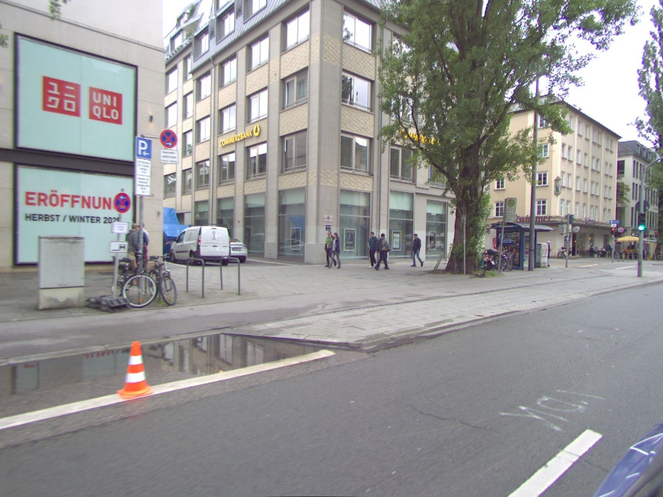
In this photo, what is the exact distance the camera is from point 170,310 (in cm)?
813

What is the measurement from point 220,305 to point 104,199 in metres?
8.91

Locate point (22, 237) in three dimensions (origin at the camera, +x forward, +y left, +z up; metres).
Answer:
(13.16, 10.24, 0.34)

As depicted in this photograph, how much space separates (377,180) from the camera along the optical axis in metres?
25.0

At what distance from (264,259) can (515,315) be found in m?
16.4

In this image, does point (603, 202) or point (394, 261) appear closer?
point (394, 261)

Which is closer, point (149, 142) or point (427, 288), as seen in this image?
point (149, 142)

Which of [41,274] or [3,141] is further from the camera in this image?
[3,141]

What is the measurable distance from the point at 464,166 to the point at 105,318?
14.1m

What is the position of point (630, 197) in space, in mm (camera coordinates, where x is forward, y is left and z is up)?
(60773, -42709, 7086)

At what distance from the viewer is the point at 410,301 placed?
33.5ft

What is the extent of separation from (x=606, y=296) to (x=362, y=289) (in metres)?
7.07

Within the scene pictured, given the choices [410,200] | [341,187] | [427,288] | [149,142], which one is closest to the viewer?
[149,142]

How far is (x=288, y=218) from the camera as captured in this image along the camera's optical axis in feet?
81.4

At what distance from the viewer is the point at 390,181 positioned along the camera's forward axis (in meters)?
25.7

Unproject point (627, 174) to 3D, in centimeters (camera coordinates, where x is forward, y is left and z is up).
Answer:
(6429, -4467, 1078)

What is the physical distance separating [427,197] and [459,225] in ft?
34.2

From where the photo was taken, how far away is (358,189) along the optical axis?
951 inches

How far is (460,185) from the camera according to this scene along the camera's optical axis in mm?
17502

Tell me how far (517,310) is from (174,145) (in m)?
8.49

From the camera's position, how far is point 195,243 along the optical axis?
59.7ft

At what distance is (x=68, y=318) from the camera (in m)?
7.05

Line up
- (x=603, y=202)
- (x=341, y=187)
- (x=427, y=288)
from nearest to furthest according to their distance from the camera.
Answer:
(x=427, y=288) < (x=341, y=187) < (x=603, y=202)
